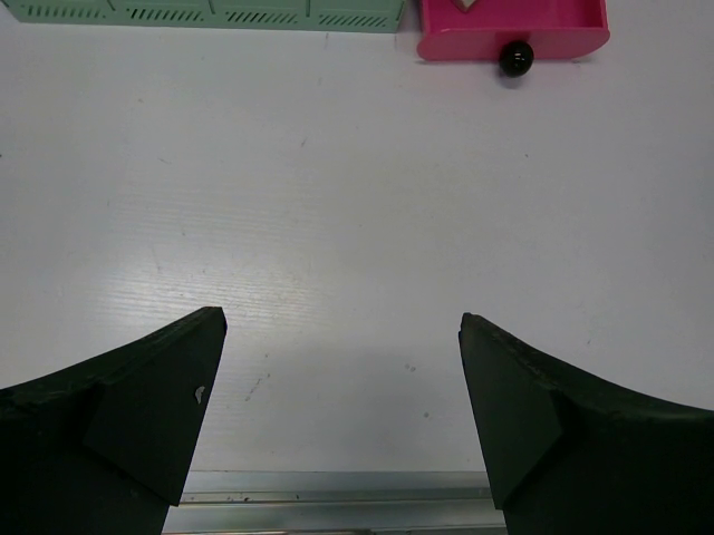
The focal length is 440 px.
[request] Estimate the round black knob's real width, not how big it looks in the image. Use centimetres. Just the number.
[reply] 2.9
